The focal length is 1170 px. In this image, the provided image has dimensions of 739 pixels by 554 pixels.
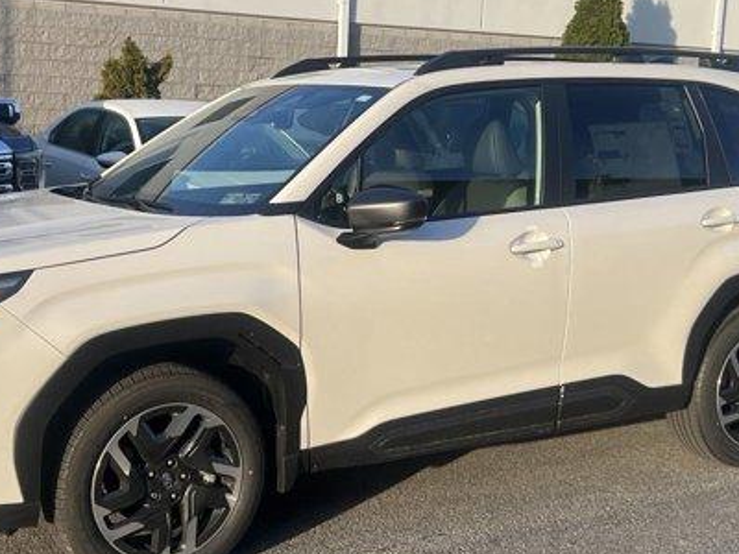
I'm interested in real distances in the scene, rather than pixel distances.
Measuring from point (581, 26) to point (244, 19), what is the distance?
19.8ft

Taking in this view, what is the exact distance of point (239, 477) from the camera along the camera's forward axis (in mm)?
4092

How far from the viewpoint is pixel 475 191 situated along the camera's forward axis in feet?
15.2

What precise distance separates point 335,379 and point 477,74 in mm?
1439

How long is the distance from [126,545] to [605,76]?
2816mm

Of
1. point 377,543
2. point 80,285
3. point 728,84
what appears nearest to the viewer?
point 80,285

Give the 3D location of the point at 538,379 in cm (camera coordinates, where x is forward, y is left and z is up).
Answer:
(473, -68, -41)

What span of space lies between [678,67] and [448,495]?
2229mm

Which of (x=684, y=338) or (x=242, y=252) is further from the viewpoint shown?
(x=684, y=338)

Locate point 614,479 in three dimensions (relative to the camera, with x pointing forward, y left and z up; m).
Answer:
(5.30, -1.10, -0.91)

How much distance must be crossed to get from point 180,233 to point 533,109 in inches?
66.2

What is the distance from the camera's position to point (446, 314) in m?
4.41

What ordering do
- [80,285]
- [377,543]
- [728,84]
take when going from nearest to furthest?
[80,285]
[377,543]
[728,84]

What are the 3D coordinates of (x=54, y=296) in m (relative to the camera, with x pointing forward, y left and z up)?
(3.68, 1.00, -0.06)

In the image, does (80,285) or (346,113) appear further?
(346,113)

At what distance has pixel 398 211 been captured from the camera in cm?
409

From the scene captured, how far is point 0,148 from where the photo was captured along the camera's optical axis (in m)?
7.28

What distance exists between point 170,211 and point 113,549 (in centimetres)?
126

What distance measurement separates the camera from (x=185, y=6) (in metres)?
17.3

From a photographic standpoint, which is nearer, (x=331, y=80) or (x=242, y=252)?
(x=242, y=252)

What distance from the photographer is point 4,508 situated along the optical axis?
3655 millimetres

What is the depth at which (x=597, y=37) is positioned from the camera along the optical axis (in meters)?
20.1

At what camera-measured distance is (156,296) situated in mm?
3826
